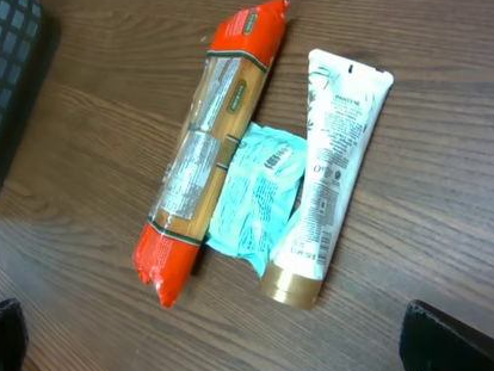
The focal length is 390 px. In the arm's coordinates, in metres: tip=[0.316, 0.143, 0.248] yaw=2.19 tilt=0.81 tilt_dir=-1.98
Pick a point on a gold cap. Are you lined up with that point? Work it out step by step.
Gold cap: at (290, 288)
Where the gripper would land if lowered straight down: (361, 288)
Gap right in the picture ~ -0.047 m
Gap up in the picture ~ 0.001 m
Picture right, in the arm's axes = (cos(yaw), sin(yaw)) = (cos(2.19), sin(2.19)) = (-0.580, 0.814)
Picture up, in the arm's axes = (-sin(yaw), cos(yaw)) = (-0.814, -0.580)
Move = gap right * picture right + gap up * picture up = -0.047 * (-0.580, 0.814) + 0.001 * (-0.814, -0.580) = (0.026, -0.039) m
New position = tip + move = (0.316, 0.143) + (0.026, -0.039) = (0.342, 0.104) m
Distance to move = sqrt(0.026**2 + (-0.039)**2) = 0.047 m
Lined up (within 0.02 m)? 0.047 >= 0.02, so no
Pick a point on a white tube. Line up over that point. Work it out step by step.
White tube: at (349, 86)
Where the gripper would land if lowered straight down: (361, 288)
Gap right in the picture ~ 0.009 m (measured in the arm's xy plane; from this camera angle, the point appears left of the landing spot)
Gap up in the picture ~ 0.161 m
Picture right, in the arm's axes = (cos(yaw), sin(yaw)) = (cos(2.19), sin(2.19)) = (-0.580, 0.814)
Picture up, in the arm's axes = (-sin(yaw), cos(yaw)) = (-0.814, -0.580)
Move = gap right * picture right + gap up * picture up = 0.009 * (-0.580, 0.814) + 0.161 * (-0.814, -0.580) = (-0.136, -0.086) m
New position = tip + move = (0.316, 0.143) + (-0.136, -0.086) = (0.180, 0.057) m
Distance to move = sqrt((-0.136)**2 + (-0.086)**2) = 0.161 m
Lined up already (within 0.02 m)? 0.161 >= 0.02, so no
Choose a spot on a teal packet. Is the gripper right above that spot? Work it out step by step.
Teal packet: at (266, 169)
Where the gripper would land if lowered straight down: (361, 288)
Gap right in the picture ~ -0.069 m
Gap up in the picture ~ 0.102 m
Picture right, in the arm's axes = (cos(yaw), sin(yaw)) = (cos(2.19), sin(2.19)) = (-0.580, 0.814)
Picture up, in the arm's axes = (-sin(yaw), cos(yaw)) = (-0.814, -0.580)
Move = gap right * picture right + gap up * picture up = -0.069 * (-0.580, 0.814) + 0.102 * (-0.814, -0.580) = (-0.043, -0.115) m
New position = tip + move = (0.316, 0.143) + (-0.043, -0.115) = (0.273, 0.028) m
Distance to move = sqrt((-0.043)**2 + (-0.115)**2) = 0.123 m
Lined up (within 0.02 m)? 0.123 >= 0.02, so no
